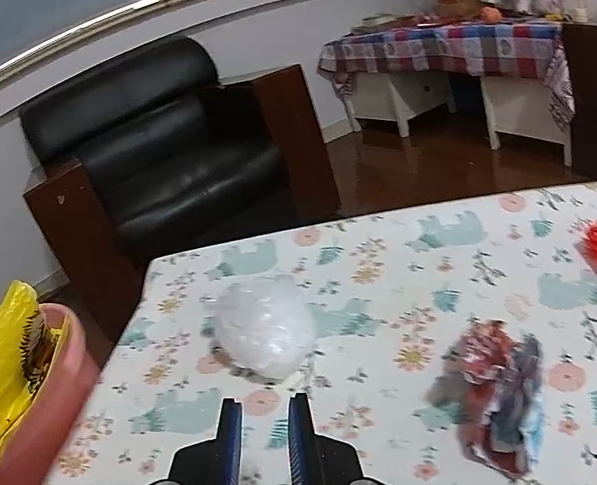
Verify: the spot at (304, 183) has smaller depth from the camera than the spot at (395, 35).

Yes.

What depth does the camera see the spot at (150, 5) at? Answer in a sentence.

The camera is 158 cm from the spot at (150, 5).

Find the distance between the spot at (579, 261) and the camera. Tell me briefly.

About 27 cm from the camera.

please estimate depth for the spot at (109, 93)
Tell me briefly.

Approximately 148 cm.

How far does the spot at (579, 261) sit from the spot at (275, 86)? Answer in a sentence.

It's about 112 cm.

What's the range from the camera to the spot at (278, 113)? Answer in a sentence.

It's roughly 128 cm from the lens.

